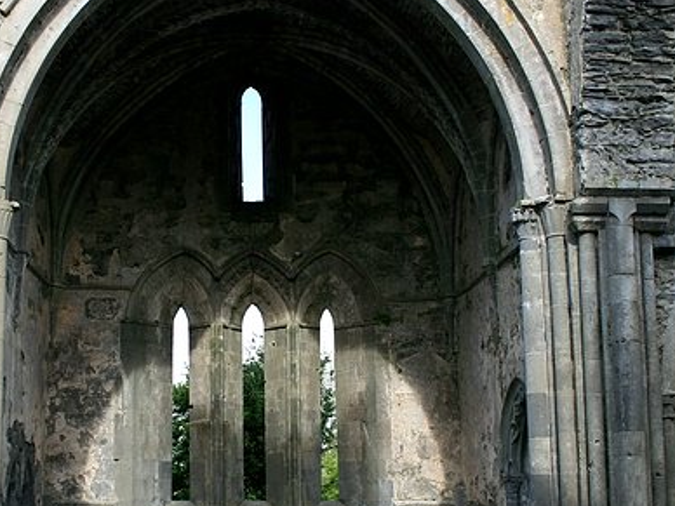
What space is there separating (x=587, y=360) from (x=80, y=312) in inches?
278

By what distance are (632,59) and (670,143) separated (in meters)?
0.77

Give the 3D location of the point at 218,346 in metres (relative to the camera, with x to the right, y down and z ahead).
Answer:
(-1.51, 1.19, 15.27)

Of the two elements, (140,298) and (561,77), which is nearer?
(561,77)

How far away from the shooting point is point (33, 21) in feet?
34.0

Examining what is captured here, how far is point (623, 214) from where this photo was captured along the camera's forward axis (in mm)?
10305

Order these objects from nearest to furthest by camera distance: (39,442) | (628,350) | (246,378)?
(628,350)
(39,442)
(246,378)

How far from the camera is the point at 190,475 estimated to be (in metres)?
15.1

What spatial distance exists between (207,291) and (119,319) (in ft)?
3.92

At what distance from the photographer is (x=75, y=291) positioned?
14900 mm

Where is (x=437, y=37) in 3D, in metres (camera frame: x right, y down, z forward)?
(1.03, -2.24, 12.81)

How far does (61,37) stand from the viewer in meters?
10.5

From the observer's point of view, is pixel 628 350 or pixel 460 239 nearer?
pixel 628 350

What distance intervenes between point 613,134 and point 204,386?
6732 mm

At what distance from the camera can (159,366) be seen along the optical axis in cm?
1514

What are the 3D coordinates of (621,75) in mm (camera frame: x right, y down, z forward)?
(2378, -1484, 10418)

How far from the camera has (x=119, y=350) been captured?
48.8 feet

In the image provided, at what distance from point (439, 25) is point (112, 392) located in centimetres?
599

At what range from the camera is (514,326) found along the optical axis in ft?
40.3

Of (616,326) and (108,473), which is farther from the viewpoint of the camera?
(108,473)

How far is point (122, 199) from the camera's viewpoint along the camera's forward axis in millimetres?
15315

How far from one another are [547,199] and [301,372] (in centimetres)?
569

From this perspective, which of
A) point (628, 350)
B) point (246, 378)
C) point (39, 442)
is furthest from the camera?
point (246, 378)
